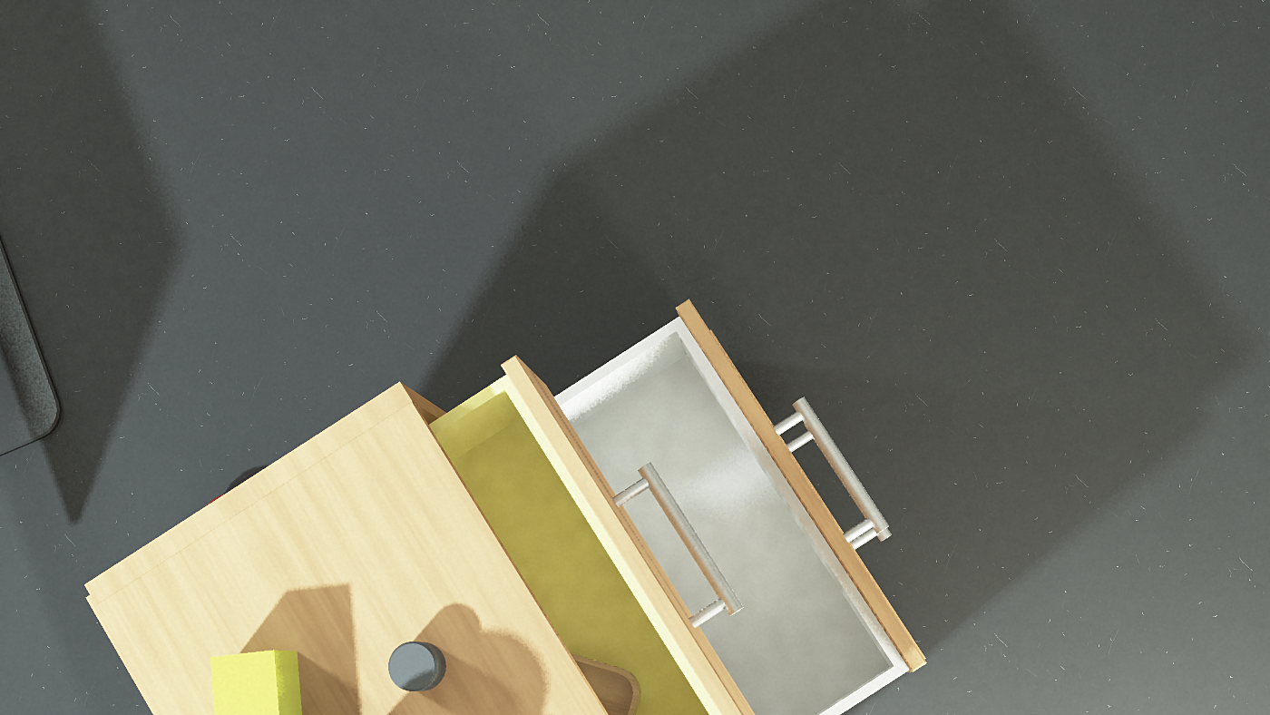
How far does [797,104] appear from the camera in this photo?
1.93m

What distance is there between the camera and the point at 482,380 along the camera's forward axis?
6.295ft

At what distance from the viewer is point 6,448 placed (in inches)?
76.37

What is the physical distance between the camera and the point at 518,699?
1.35 metres

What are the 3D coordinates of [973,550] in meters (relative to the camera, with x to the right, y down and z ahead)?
(0.295, 0.168, 1.857)

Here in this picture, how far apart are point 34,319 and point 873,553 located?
0.80m

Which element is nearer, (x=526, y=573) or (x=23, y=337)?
(x=526, y=573)

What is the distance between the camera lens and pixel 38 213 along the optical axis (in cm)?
198.0

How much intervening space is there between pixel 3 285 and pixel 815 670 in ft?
2.75

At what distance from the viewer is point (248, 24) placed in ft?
6.52

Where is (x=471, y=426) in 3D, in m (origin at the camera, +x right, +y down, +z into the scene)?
(-0.113, 0.048, 1.475)

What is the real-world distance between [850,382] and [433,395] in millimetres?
374

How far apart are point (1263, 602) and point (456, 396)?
726 millimetres

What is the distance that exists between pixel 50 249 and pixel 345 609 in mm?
748

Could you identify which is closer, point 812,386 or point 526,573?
point 526,573

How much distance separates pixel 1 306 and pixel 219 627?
2.295ft

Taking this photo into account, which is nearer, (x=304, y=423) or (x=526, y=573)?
(x=526, y=573)

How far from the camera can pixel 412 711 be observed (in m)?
1.36

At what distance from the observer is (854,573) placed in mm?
1529

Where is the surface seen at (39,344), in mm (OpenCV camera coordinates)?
(-547, -12, 1959)

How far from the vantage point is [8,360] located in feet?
6.40
